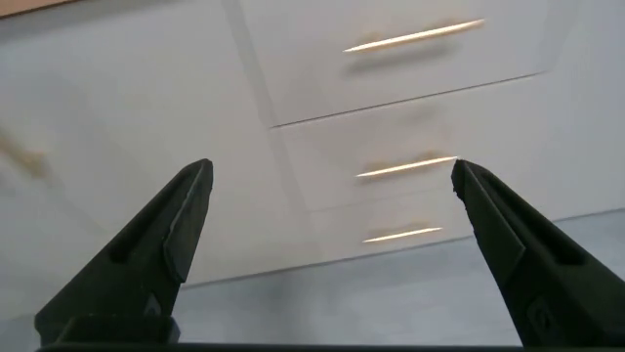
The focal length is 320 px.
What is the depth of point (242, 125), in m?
0.45
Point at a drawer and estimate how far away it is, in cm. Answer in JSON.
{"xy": [324, 81], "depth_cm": 41.6}
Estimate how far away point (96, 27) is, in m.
0.34
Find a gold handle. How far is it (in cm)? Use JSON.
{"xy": [450, 29], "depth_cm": 37.8}
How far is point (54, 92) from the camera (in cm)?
38.7
